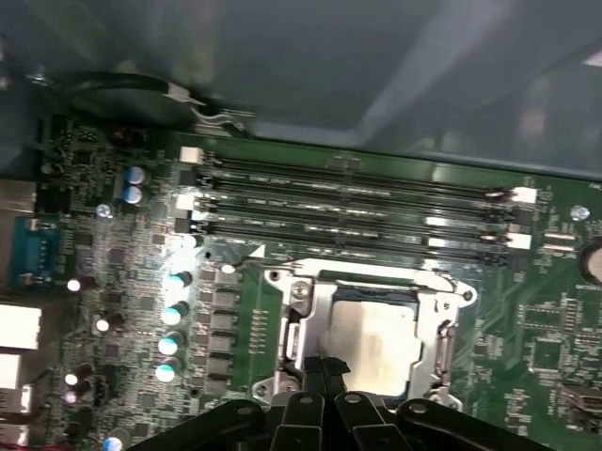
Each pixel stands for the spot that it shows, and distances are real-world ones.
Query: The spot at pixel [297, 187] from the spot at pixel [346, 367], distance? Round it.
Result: Approximately 0.08 meters.
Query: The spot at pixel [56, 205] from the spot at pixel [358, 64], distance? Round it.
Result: Approximately 0.14 meters.
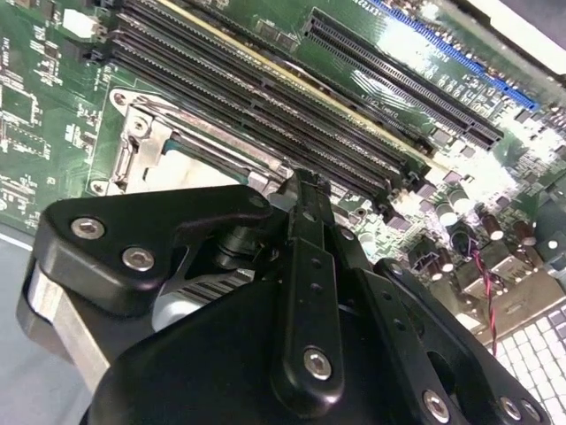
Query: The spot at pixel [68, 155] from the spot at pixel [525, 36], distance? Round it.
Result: Approximately 0.19 meters.
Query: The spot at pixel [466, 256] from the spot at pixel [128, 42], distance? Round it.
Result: Approximately 0.17 meters.
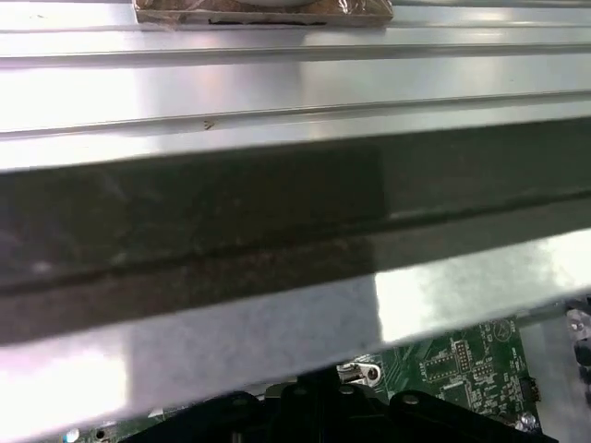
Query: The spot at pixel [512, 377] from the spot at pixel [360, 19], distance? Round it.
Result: Approximately 0.24 meters.
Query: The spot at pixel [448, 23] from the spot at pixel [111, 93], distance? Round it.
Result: Approximately 0.23 meters.
